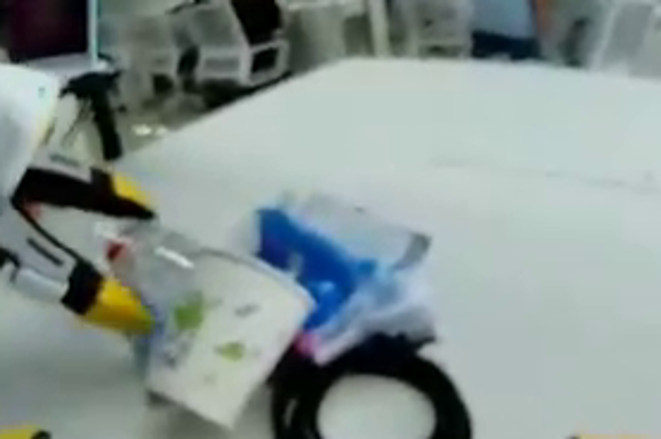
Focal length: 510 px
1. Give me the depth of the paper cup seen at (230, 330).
Close to 24.7 cm.
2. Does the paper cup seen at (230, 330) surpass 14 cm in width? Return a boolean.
false
